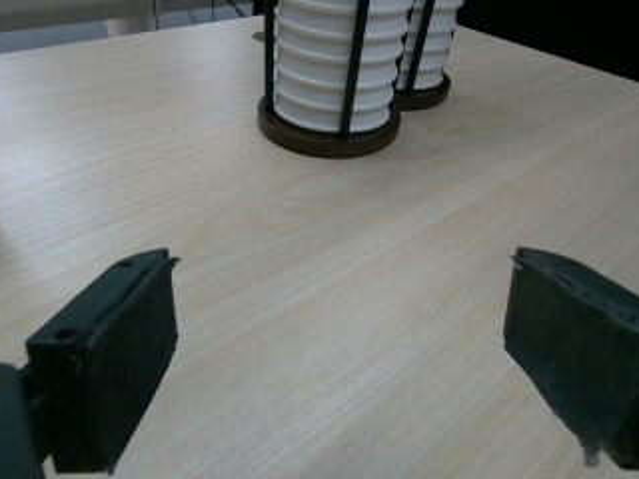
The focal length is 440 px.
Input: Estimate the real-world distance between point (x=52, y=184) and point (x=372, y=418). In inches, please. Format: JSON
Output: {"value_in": 8.7}
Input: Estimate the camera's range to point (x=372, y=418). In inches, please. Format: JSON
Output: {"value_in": 6.3}
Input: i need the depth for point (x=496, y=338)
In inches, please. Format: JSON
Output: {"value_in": 7.6}
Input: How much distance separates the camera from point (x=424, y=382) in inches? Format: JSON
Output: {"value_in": 6.8}
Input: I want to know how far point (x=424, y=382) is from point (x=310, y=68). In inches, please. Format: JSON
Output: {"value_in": 7.6}
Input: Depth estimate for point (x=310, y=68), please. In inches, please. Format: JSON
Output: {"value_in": 10.5}
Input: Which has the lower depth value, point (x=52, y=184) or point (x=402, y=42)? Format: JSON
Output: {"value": "point (x=52, y=184)"}
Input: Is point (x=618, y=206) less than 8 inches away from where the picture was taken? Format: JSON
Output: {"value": false}
